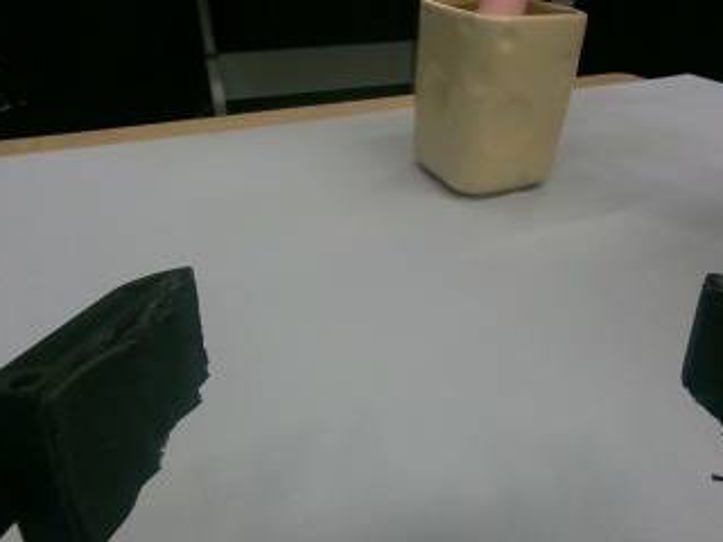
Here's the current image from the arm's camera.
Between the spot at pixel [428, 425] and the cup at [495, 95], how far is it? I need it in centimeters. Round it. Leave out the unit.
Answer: 19
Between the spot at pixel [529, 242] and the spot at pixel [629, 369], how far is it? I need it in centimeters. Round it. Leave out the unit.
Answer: 10
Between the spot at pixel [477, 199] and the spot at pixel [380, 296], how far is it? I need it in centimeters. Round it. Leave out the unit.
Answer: 12
